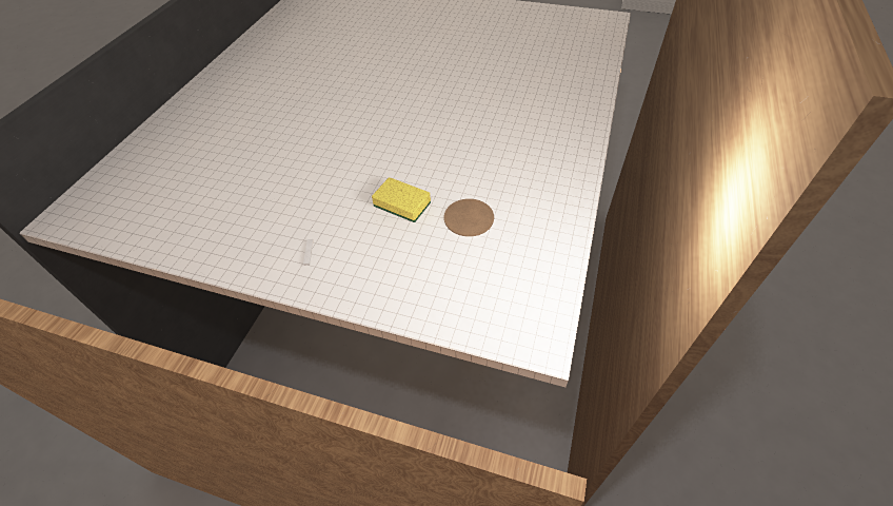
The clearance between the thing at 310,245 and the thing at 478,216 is 10 inches.
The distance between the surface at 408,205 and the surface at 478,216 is 6 inches.
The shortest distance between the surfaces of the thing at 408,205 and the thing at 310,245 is 6 inches.
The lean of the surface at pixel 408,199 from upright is 90 deg.
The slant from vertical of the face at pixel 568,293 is 90 deg.
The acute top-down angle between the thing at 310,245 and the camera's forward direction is 1 deg.
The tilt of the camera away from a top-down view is 39 deg.
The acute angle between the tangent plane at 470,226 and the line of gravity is 90 deg.
